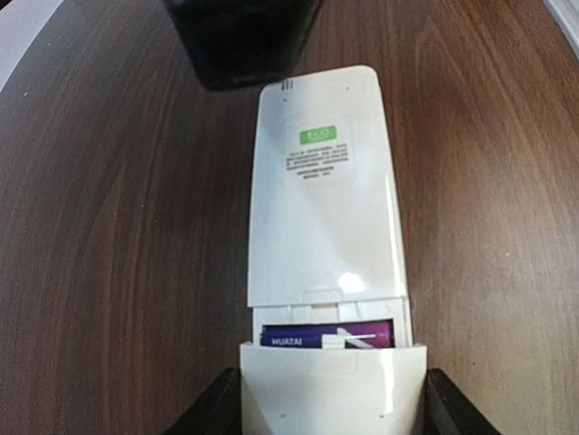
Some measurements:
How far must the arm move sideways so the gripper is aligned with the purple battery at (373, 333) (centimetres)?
right 1.2 centimetres
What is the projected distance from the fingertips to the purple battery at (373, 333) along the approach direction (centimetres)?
1.3 centimetres
